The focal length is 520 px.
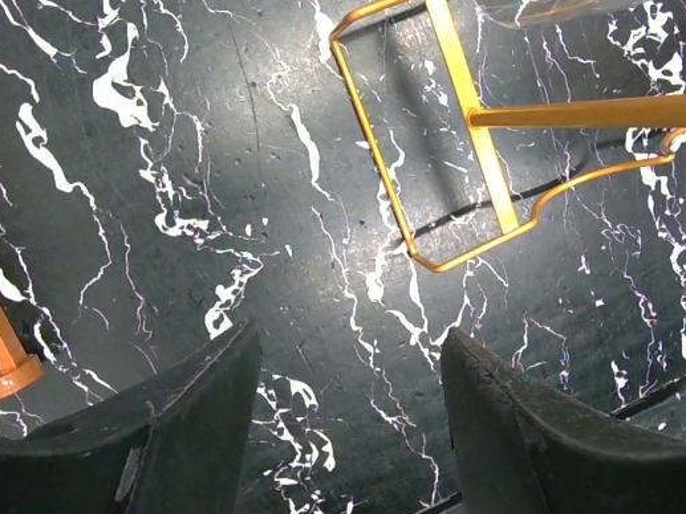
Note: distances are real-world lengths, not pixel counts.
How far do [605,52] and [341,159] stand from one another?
7.76 inches

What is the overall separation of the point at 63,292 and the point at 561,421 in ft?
1.026

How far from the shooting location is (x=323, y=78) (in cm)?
32.0

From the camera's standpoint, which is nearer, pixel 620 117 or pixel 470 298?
pixel 620 117

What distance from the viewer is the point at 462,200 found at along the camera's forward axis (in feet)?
1.156

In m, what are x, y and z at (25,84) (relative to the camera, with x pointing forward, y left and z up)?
(0.291, 0.176, 0.096)

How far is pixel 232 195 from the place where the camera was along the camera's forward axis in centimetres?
32.4

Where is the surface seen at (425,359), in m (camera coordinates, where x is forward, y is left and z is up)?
(0.371, -0.059, -0.074)

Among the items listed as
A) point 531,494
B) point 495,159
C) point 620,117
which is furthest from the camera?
point 495,159

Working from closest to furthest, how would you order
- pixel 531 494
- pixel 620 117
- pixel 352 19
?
pixel 531 494, pixel 620 117, pixel 352 19

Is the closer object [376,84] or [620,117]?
[620,117]

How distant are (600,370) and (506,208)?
0.183m

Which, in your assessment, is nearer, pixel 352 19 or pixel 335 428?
pixel 352 19

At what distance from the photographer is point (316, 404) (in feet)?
1.187

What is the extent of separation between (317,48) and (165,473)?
11.32 inches

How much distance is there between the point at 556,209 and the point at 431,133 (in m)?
0.109

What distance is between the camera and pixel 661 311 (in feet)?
1.319

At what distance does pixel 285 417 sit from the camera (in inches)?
14.15

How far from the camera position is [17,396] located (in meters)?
0.323

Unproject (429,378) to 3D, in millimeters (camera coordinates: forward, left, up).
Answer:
(374, -63, -88)

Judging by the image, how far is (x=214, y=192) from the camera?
0.321 meters

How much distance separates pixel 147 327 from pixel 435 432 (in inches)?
8.59

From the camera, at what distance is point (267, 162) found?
1.062 feet
